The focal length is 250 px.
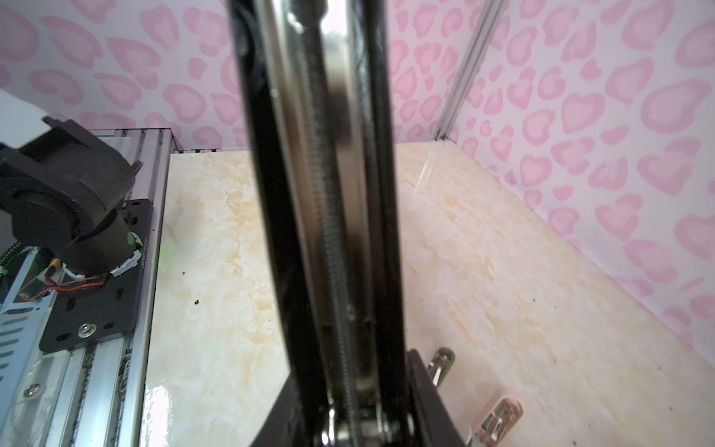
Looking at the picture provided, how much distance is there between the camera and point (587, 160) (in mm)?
496

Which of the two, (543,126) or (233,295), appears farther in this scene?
(543,126)

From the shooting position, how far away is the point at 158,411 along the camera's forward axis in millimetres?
227

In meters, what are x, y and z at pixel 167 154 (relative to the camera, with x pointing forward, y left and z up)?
(0.472, 0.354, 0.123)

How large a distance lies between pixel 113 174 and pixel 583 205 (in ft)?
2.469

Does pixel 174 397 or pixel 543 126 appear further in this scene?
pixel 543 126

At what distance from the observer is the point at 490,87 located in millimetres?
657

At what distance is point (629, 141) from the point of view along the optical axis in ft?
1.451

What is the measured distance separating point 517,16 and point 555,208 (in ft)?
1.385

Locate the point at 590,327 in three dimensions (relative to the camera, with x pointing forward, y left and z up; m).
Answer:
(0.378, -0.356, -0.147)

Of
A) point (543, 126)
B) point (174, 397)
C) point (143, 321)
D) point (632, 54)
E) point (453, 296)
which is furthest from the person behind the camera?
point (543, 126)

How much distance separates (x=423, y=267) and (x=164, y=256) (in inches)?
14.42

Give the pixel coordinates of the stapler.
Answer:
[332,194]

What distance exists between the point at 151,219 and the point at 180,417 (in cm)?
25.6

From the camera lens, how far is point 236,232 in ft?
1.238

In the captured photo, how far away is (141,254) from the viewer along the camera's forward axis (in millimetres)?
314

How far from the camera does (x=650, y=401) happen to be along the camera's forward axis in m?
0.317

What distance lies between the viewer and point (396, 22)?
561 millimetres
